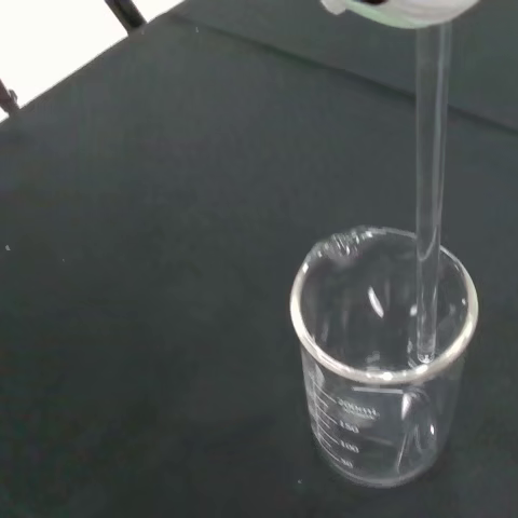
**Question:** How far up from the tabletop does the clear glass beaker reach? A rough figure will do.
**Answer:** Approx. 95 millimeters

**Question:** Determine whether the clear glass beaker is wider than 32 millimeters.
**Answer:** Yes

